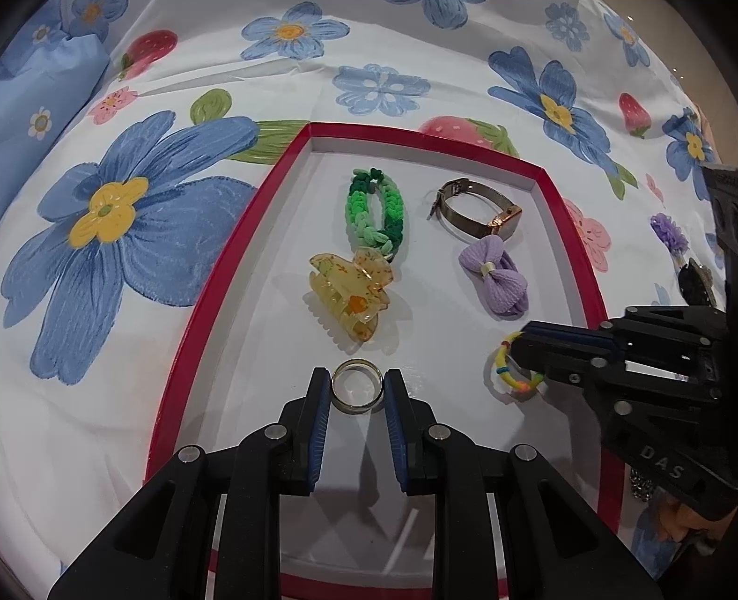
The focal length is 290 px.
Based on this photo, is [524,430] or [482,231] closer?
[524,430]

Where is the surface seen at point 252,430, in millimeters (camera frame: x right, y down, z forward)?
(-50, 57, 109)

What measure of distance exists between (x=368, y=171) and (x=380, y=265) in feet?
0.365

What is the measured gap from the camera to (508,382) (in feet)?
0.406

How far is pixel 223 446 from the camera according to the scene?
10.3 cm

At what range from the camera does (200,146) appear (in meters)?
0.191

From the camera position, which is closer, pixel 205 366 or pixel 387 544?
pixel 387 544

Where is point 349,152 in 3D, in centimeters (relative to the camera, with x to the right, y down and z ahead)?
(-1.5, -12.3, 22.0)

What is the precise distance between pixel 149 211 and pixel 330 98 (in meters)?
0.221

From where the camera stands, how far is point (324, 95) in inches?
10.18

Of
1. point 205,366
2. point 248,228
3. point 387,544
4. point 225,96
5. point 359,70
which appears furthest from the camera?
point 359,70

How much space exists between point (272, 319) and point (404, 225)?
10.3 centimetres

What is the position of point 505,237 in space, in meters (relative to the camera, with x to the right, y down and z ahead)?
(0.096, -0.044, 0.183)

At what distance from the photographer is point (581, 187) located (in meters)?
0.241

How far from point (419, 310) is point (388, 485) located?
0.088 meters

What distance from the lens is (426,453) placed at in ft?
0.244

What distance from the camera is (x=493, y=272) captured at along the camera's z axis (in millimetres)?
152

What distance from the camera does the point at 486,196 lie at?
0.204m

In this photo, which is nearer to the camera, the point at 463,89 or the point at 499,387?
the point at 499,387

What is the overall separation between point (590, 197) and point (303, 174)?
296mm

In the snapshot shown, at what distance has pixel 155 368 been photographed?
0.110 meters

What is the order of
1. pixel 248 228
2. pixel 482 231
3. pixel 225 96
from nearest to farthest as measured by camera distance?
1. pixel 248 228
2. pixel 482 231
3. pixel 225 96

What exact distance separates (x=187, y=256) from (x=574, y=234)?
25.4 cm
